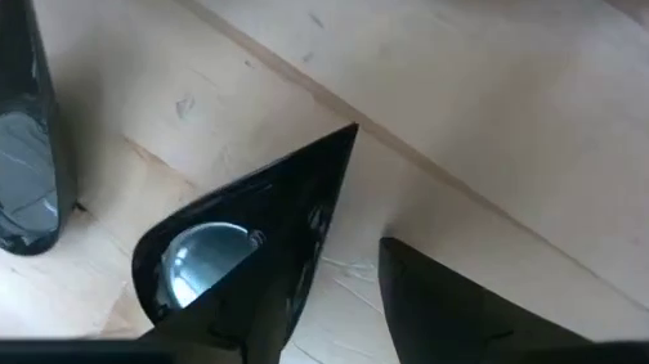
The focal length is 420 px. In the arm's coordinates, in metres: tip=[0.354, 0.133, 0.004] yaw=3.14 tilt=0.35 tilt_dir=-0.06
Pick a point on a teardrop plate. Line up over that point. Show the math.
Teardrop plate: at (219, 255)
Spot straight below the gripper: (335, 252)
Offset right in the picture ~ -0.027 m
Offset up in the picture ~ 0.001 m
Picture right, in the arm's axes = (cos(yaw), sin(yaw)) = (cos(3.14), sin(3.14)) = (-1.000, 0.002)
Picture up, in the arm's axes = (-sin(yaw), cos(yaw)) = (-0.002, -1.000)
Move = offset right * picture right + offset up * picture up = -0.027 * (-1.000, 0.002) + 0.001 * (-0.002, -1.000) = (0.027, -0.001) m
Target = tip + move = (0.354, 0.133) + (0.027, -0.001) = (0.381, 0.132) m
Distance to move = sqrt(0.027**2 + (-0.001)**2) = 0.027 m
Already lined up (within 0.02 m)? 0.027 >= 0.02, so no
